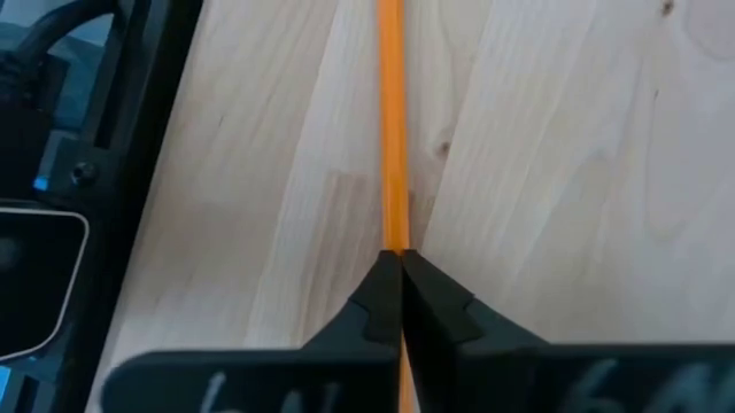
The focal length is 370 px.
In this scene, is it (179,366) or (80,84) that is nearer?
(179,366)

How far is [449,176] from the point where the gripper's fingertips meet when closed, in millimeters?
32

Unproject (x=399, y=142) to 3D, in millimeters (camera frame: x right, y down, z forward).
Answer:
(10, -19, 113)

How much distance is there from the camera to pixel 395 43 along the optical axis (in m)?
0.114

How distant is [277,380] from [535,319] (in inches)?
3.78

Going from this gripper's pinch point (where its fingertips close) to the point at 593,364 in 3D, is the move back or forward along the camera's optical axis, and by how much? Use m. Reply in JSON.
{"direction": "back", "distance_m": 0.074}

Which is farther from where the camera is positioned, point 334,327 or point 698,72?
point 698,72

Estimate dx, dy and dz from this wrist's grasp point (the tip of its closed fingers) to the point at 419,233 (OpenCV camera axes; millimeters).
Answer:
(6, -10, 6)

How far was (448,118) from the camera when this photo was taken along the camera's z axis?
0.114 metres

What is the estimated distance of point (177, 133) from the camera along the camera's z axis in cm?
12.8

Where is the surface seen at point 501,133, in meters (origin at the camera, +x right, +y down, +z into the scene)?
(0.041, -0.022, 0.112)

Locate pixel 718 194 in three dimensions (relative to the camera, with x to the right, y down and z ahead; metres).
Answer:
(0.099, -0.003, 0.103)

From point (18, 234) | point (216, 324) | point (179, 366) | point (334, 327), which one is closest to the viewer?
point (179, 366)

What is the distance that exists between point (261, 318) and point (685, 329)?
125mm

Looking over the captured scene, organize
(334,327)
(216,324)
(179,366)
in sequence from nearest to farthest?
(179,366) → (334,327) → (216,324)

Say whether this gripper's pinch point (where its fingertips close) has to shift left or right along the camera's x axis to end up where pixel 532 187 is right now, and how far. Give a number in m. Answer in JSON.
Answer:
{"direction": "right", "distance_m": 0.039}

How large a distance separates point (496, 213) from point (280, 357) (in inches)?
3.57

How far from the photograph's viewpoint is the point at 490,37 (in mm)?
113

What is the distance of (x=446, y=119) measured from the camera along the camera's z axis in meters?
0.114

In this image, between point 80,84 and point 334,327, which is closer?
point 334,327

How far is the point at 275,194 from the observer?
0.122 metres

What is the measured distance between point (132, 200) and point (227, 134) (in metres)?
0.041

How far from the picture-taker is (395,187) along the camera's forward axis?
112mm

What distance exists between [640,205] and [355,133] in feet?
0.281

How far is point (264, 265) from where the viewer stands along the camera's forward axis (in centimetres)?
12.2

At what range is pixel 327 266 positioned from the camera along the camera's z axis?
11.9 centimetres

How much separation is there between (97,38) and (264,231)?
83 mm
